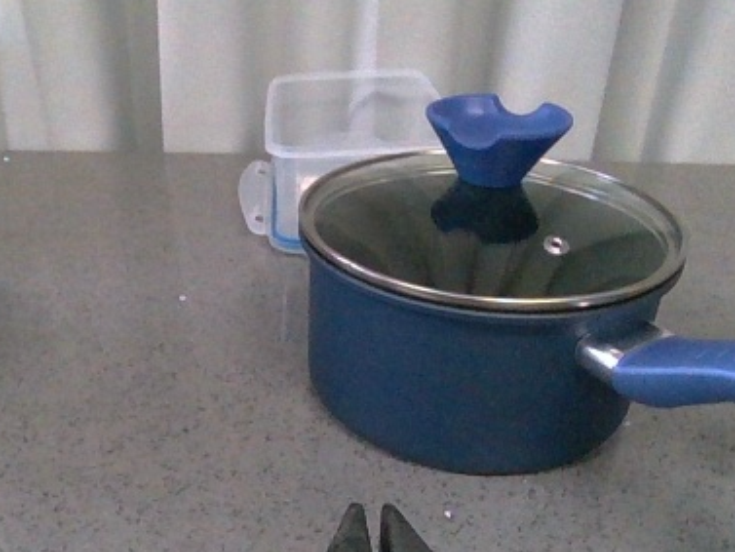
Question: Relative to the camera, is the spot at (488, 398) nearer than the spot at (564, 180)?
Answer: yes

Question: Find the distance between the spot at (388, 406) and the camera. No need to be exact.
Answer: around 33 cm

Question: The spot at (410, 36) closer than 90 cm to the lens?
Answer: yes

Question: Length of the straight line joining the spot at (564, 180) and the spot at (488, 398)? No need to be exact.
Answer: around 13 cm

